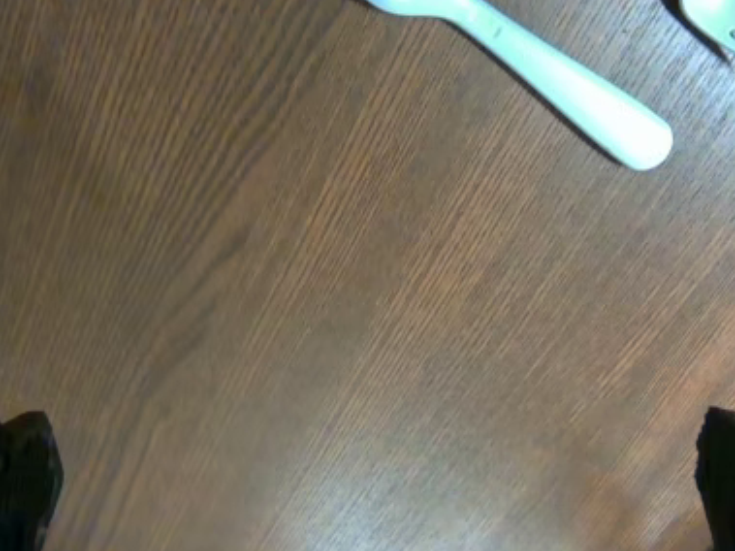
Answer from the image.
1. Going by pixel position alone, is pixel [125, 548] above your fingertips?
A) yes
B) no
B
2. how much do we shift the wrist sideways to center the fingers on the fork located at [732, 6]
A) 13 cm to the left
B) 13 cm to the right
B
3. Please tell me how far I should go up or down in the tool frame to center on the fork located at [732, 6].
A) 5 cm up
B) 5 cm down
A
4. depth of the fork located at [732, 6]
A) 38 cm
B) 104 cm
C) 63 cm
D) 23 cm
D
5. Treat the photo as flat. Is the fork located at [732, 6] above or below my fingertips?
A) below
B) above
B
